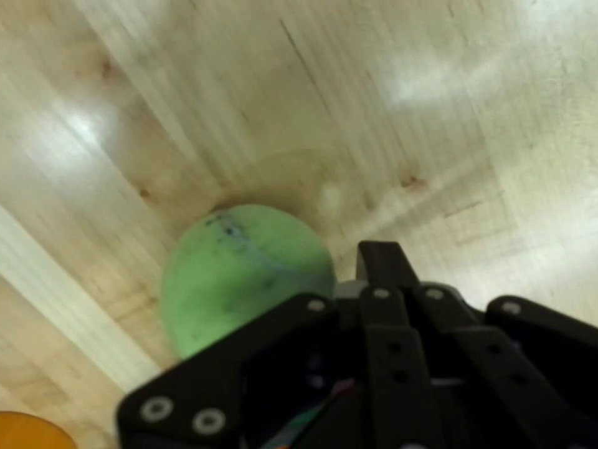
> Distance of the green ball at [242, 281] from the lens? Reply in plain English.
About 0.156m from the camera.
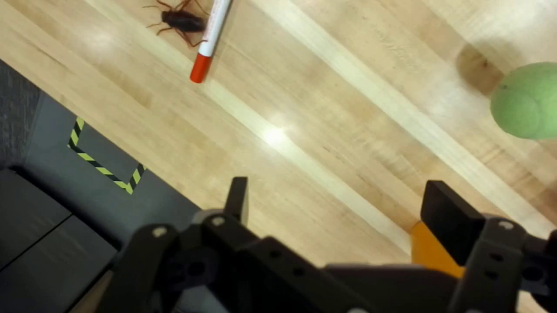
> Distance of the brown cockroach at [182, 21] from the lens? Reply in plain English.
About 0.366m from the camera.
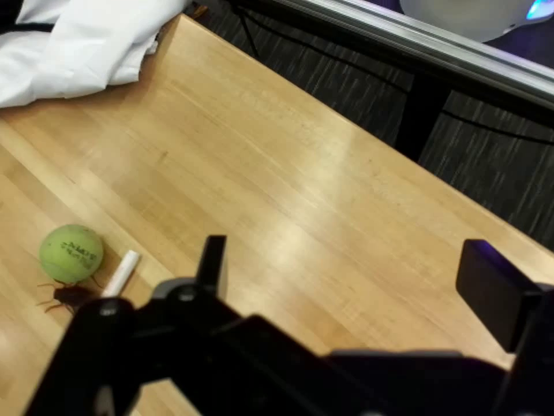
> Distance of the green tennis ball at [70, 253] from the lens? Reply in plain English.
About 0.438m from the camera.
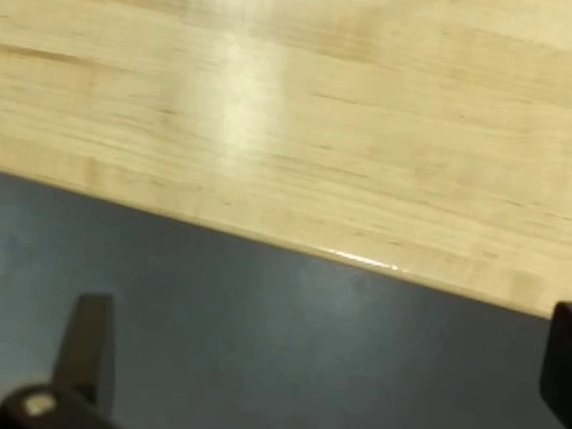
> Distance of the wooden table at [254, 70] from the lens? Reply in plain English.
About 0.388m from the camera.
